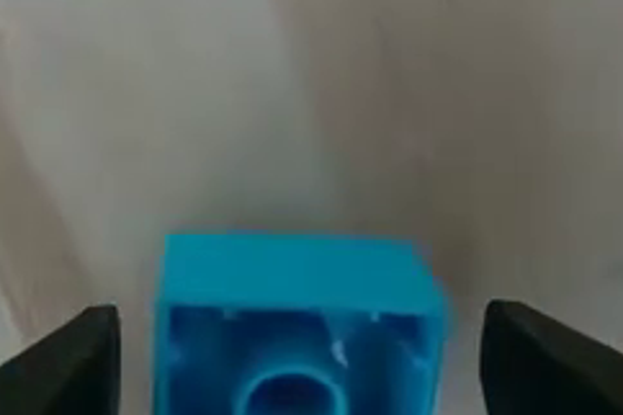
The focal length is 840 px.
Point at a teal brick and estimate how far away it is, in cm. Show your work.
Position in the image: (294, 382)
Edges: (155, 382), (436, 390)
Apparent size = √((436 − 155)² + (390 − 382)²) = 281 px
True size ≈ 3.1 cm
Distance = focal length × true size ÷ apparent size = 840 × 3.1 ÷ 281 = 9.3 cm
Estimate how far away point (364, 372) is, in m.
0.097
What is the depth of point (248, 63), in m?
0.106
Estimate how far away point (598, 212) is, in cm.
11.5
